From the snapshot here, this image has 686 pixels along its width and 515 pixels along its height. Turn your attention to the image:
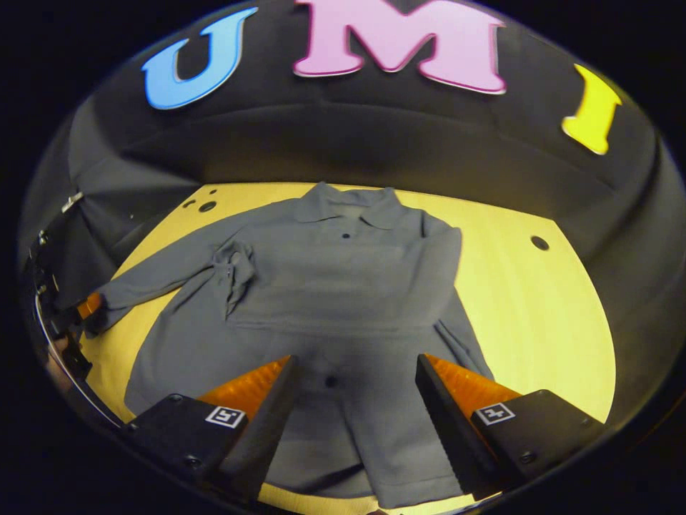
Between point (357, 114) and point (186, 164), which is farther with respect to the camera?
point (186, 164)

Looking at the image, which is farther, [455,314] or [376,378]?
[455,314]

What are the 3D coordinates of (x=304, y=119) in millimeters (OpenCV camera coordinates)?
(-79, -310, 374)

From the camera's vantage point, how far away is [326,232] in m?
0.418

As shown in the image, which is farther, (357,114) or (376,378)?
(357,114)

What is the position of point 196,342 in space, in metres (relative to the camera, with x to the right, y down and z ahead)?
(-0.204, 0.129, 0.247)

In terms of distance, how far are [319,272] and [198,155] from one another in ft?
1.727

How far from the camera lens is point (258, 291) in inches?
12.03

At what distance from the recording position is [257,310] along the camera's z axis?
0.284 meters

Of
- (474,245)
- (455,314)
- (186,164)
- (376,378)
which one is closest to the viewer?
(376,378)

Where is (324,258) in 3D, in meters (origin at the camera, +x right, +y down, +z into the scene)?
(-0.029, 0.002, 0.360)

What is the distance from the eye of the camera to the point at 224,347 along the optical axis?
0.803 feet

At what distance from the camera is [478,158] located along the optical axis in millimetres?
383

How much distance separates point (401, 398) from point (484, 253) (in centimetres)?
32.3

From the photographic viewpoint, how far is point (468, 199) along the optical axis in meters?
0.511

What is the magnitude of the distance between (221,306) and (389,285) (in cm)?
23.7

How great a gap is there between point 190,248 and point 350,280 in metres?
0.323

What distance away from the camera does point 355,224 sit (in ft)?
1.438

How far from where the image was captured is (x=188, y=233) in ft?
1.437

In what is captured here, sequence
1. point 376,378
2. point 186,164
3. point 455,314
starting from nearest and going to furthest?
point 376,378, point 455,314, point 186,164

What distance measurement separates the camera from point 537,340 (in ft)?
0.736

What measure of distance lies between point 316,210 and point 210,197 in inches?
13.97

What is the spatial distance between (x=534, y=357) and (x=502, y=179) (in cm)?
43.7
